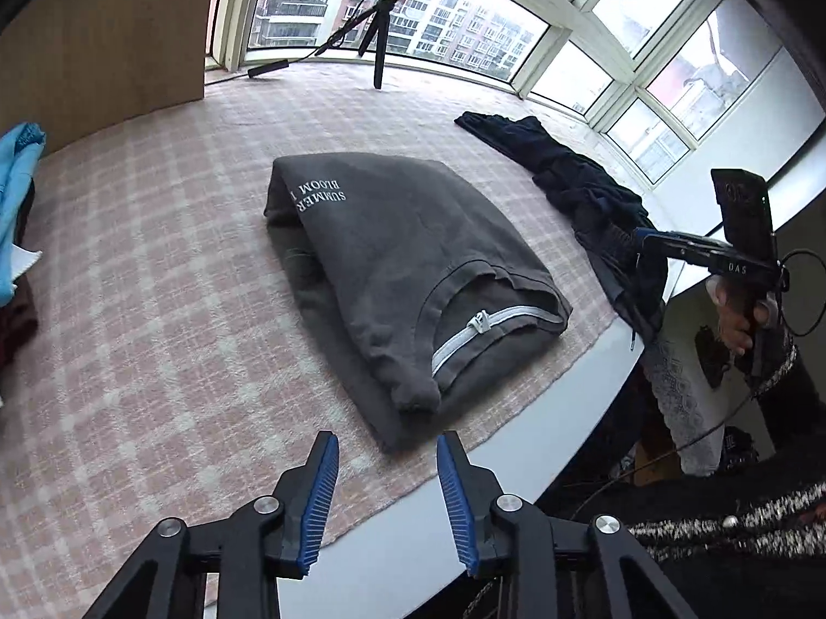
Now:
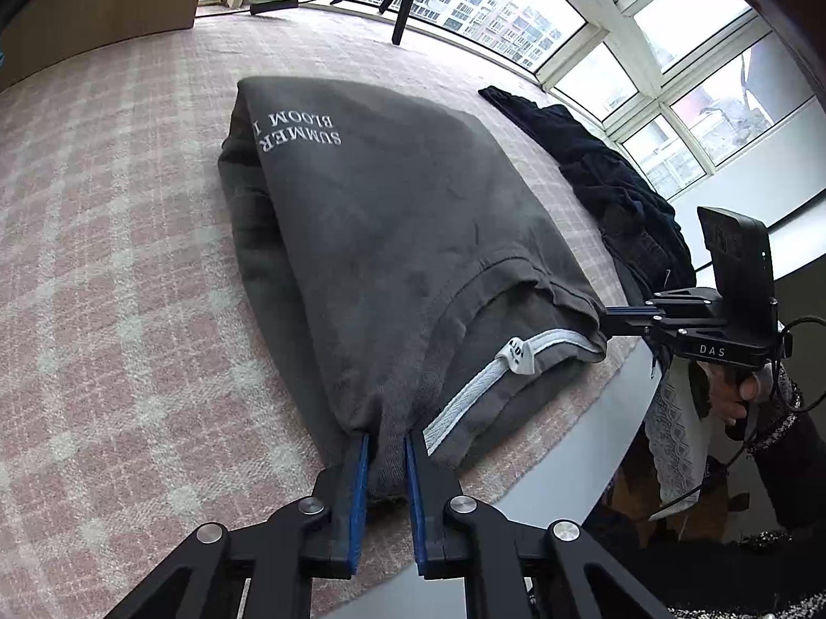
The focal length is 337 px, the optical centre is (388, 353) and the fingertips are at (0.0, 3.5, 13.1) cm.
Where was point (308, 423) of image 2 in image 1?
[349, 390]
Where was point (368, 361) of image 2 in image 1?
[381, 347]
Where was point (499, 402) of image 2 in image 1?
[473, 353]
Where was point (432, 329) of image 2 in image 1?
[417, 315]
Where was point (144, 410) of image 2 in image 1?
[244, 392]
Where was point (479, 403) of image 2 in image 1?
[457, 353]
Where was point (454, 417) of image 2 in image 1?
[439, 361]
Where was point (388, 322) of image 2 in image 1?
[392, 316]
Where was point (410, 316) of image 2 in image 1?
[405, 310]
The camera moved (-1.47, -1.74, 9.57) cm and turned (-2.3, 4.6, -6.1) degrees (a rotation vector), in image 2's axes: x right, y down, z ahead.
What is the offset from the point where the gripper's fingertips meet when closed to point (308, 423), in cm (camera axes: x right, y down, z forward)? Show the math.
Same point in image 1: (349, 390)
Lens distortion: small
With the camera's turn undone = (349, 390) rotated by (2.3, -4.6, 6.1) degrees = (318, 371)
Parallax in y = 371 - 423 = -52 px
Pixels from centre = 371 - 353 = 18 px
Depth = (focal length × move down - pixels from centre × move ahead) / parallax = (337 × (-1.74) - 18 × 9.57) / (-52) = (-586.38 - 172.26) / (-52) = -758.64 / (-52) = 14.6 cm
Right of the camera ≈ -3.6 cm
Down from the camera ≈ 3.1 cm
From the fingertips = (right, down, depth) - fingertips = (-3.6, 3.1, 14.6) - (0.0, 3.5, 13.1) = (-3.6, -0.4, 1.5) cm
Between the fingers? no
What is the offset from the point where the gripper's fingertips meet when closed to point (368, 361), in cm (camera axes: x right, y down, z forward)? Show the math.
Same point in image 1: (381, 347)
Lens distortion: small
With the camera's turn undone = (381, 347) rotated by (2.3, -4.6, 6.1) degrees = (355, 331)
Parallax in y = 331 - 361 = -30 px
Pixels from centre = 331 - 353 = -22 px
Depth = (focal length × move down - pixels from centre × move ahead) / parallax = (337 × (-1.74) - (-22) × 9.57) / (-30) = (-586.38 - (-210.54)) / (-30) = -375.84 / (-30) = 12.5 cm
Right of the camera = (x - centre x) × depth / focal length = (368 - 388) × 12.5 / 337 = -0.7 cm
Down from the camera = (y - centre y) × depth / focal length = (361 - 353) × 12.5 / 337 = 0.3 cm
From the fingertips = (right, down, depth) - fingertips = (-0.7, 0.3, 12.5) - (0.0, 3.5, 13.1) = (-0.7, -3.2, -0.6) cm
Between the fingers? no
